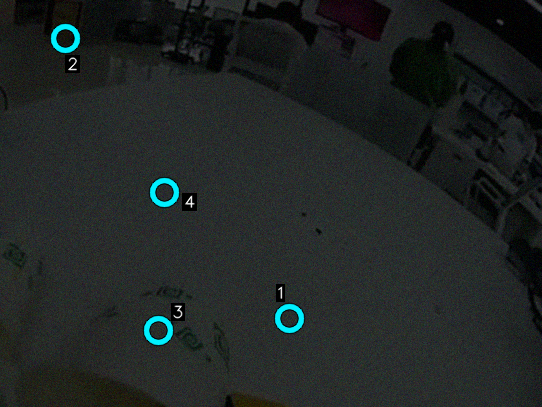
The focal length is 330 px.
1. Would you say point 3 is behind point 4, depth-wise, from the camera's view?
no
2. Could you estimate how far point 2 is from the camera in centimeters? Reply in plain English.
The camera sees point 2 at a depth of 337.9 cm.
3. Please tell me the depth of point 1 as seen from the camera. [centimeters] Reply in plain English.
The depth of point 1 is 28.6 cm.
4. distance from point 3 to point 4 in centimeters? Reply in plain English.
The direct distance between point 3 and point 4 works out to 30.0 cm.
